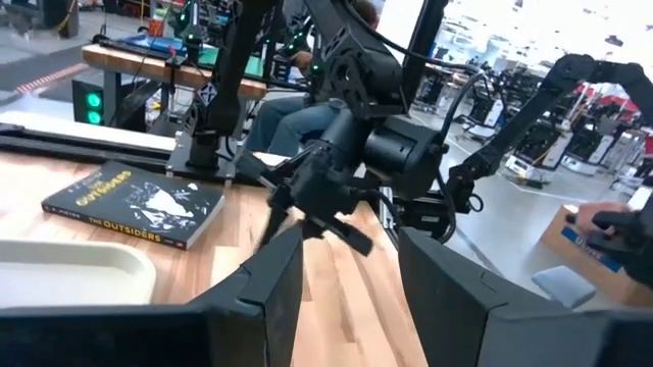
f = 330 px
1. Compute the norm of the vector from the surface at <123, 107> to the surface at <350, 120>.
176.8 cm.
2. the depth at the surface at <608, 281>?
230.5 cm.
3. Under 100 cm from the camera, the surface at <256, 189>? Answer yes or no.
Yes.
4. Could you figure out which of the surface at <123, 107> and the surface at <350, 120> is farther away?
The surface at <123, 107>.
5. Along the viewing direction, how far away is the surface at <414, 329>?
44.6 cm.
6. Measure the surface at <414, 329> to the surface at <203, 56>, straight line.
162.2 cm.
